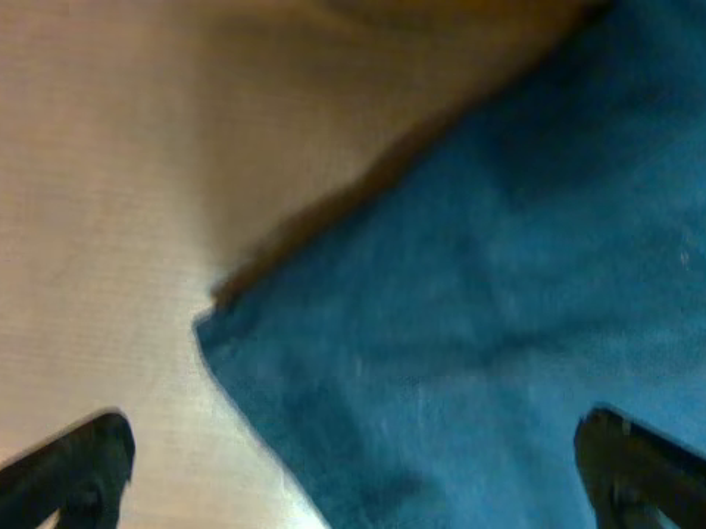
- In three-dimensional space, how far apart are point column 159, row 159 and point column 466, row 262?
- The distance is about 0.099 metres.
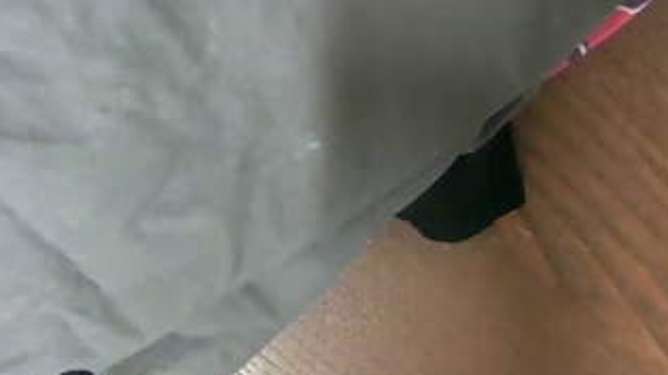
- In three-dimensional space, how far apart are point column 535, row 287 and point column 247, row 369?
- The distance is about 0.115 metres.
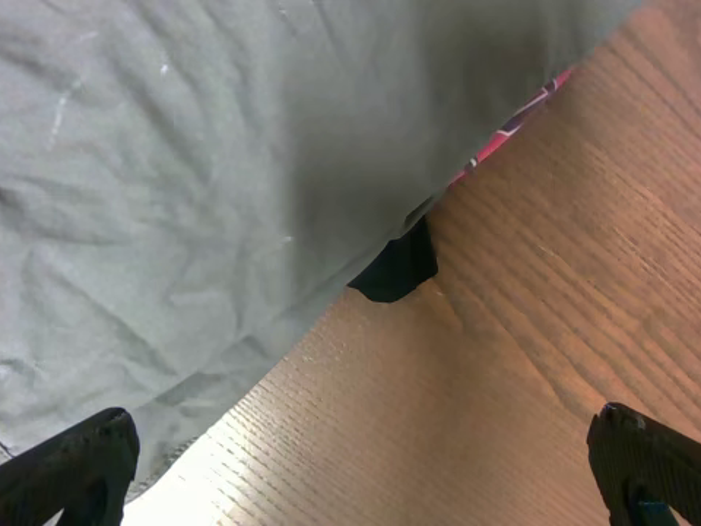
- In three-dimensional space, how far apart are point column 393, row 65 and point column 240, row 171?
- The distance is about 0.093 metres.
